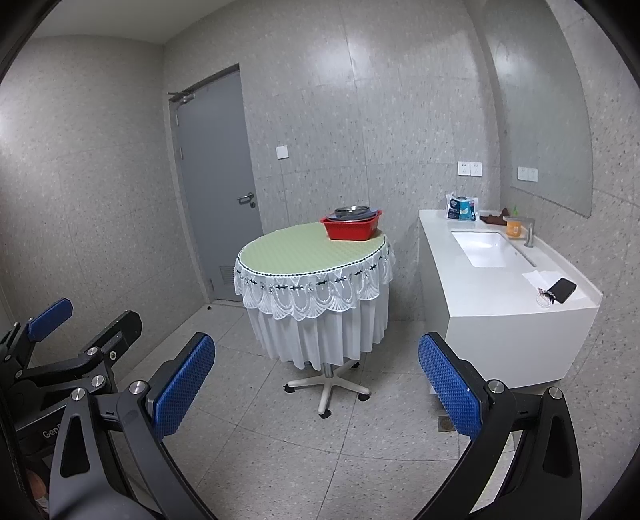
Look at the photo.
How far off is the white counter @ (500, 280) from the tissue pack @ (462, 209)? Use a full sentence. In the real scene, the tissue pack @ (462, 209) and the white counter @ (500, 280) are separated by 76 cm, point to point.
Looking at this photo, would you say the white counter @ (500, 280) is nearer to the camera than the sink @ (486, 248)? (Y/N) Y
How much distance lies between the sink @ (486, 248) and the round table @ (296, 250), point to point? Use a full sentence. The segment joining the sink @ (486, 248) and the round table @ (296, 250) has a length of 95 cm.
